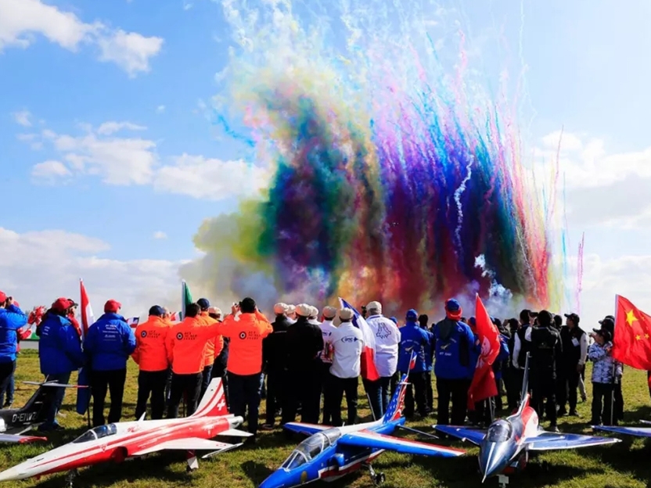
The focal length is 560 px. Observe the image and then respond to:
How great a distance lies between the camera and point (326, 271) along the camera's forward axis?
42670 mm

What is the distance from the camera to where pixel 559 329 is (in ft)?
41.1

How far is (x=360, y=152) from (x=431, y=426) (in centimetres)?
3300

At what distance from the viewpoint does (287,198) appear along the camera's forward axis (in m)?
42.6

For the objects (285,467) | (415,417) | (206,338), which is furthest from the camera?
(415,417)

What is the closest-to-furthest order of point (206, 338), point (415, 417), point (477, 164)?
point (206, 338) → point (415, 417) → point (477, 164)

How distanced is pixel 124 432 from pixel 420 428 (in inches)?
243

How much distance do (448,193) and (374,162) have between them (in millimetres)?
6288

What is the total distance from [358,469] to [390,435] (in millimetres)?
1231

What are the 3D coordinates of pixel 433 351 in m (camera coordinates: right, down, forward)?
(2.80, 2.79, 14.26)

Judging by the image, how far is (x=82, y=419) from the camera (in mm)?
12666

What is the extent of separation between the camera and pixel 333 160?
4263cm

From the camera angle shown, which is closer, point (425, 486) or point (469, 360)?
point (425, 486)

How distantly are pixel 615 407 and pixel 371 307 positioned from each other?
19.2ft

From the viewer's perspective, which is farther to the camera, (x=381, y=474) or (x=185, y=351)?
(x=185, y=351)

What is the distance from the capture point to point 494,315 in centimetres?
4131

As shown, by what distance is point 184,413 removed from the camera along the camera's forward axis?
514 inches

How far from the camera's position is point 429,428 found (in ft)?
38.7

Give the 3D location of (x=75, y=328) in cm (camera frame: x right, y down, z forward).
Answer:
(-515, 174, 1183)

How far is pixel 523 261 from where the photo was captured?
1673 inches

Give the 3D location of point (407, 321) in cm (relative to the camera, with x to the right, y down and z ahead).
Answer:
(198, 186, 1329)

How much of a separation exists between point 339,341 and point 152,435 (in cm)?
372

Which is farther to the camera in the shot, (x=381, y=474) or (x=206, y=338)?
(x=206, y=338)
